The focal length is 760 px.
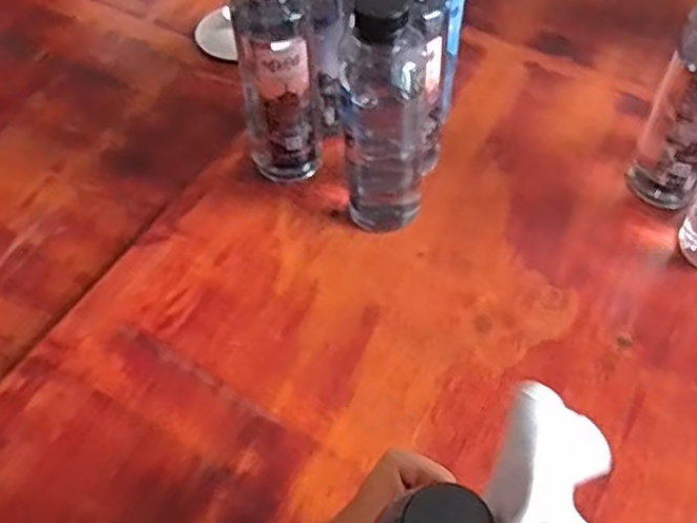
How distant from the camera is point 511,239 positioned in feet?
1.799

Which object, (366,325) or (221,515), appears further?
(366,325)

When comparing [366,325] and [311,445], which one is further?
[366,325]

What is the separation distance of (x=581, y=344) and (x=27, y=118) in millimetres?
496

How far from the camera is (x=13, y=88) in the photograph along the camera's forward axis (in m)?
0.692

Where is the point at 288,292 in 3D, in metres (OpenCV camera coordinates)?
(-0.041, 0.022, 0.526)

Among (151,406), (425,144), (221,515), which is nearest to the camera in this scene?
(221,515)

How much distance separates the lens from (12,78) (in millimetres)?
700

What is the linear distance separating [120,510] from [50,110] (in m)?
0.382

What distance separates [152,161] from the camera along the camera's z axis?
62.6 centimetres

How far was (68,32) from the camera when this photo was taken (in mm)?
736

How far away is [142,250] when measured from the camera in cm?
55.0

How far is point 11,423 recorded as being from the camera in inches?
18.56

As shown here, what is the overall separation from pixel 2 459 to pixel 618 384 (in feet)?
1.247

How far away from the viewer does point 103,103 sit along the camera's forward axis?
2.222 feet

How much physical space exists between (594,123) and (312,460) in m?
0.365

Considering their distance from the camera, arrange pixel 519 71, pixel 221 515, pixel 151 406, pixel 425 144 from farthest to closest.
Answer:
pixel 519 71 > pixel 425 144 > pixel 151 406 > pixel 221 515

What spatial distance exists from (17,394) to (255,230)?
0.625ft

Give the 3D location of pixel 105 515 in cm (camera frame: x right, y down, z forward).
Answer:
(-13.8, 14.5, 43.8)

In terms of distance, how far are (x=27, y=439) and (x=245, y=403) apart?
0.428 ft

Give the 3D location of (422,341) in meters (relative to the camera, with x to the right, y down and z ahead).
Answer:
(0.050, 0.053, 0.505)

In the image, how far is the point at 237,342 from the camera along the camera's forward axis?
0.501 meters

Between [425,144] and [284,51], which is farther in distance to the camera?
[425,144]
